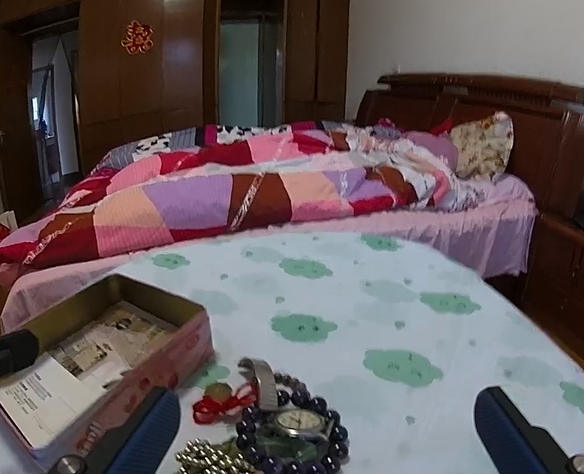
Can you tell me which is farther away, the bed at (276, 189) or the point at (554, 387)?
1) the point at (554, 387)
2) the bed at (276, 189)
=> 2
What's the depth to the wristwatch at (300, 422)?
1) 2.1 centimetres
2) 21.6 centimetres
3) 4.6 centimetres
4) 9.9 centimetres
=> 2
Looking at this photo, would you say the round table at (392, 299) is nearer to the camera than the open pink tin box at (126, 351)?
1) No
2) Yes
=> 1
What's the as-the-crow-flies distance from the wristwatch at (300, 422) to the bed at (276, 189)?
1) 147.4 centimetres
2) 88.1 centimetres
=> 2
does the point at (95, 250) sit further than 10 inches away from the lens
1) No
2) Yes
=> 2
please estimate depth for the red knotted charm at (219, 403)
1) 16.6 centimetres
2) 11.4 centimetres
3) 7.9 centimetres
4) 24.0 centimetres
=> 4
